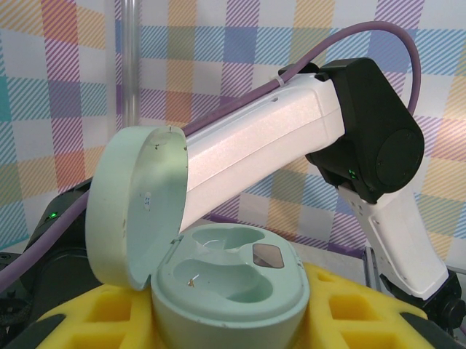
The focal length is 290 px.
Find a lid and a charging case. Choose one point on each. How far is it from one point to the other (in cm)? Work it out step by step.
Lid: at (136, 200), depth ~ 7.2 cm
Charging case: at (228, 283), depth ~ 6.9 cm
Offset across the image ~ 3.1 cm
Depth offset = 7.2 - 6.9 = 0.3 cm
Total distance = sqrt(offset across the image**2 + depth offset**2) = sqrt(3.1**2 + 0.3**2) = 3.1 cm
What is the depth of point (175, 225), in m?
0.097
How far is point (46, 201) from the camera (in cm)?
69.5
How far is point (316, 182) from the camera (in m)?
0.747
